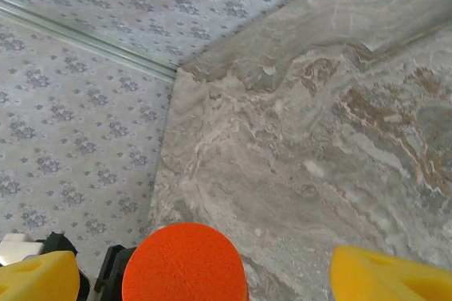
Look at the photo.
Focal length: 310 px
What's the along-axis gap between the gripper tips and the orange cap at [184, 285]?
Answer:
18 mm more.
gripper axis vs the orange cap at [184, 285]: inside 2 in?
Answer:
yes
